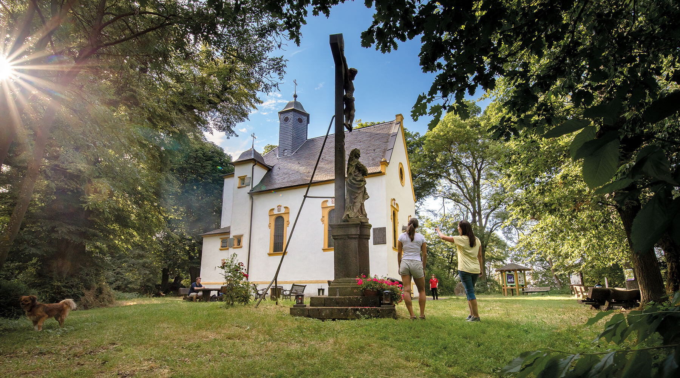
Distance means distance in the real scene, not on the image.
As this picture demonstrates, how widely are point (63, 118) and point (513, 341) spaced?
331 inches

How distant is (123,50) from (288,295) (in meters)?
10.8

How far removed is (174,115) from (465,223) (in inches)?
289

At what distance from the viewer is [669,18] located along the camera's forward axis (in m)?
2.93

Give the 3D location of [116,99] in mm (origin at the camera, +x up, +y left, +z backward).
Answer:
(2096, 5212, -8219)

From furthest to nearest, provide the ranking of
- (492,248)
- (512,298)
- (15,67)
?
(492,248)
(512,298)
(15,67)

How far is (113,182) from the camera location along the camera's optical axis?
30.5 feet

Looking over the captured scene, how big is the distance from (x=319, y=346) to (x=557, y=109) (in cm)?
672

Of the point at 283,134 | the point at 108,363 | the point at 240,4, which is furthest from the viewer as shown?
the point at 283,134

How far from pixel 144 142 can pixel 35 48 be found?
13.8ft

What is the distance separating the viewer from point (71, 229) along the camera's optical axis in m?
11.4

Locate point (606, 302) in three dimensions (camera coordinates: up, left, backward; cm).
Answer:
(-272, -643, -847)

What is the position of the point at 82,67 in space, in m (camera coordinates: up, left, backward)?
(2.16, 4.57, -6.25)

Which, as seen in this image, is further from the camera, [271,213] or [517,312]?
[271,213]

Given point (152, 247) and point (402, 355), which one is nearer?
point (402, 355)

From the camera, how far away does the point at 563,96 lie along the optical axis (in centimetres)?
385

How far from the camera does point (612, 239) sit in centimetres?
1073

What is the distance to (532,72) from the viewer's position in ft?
16.0

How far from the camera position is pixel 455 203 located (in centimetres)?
3028

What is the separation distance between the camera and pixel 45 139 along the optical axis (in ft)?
21.0

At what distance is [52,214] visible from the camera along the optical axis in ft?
37.7

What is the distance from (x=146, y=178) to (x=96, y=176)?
64.7 inches
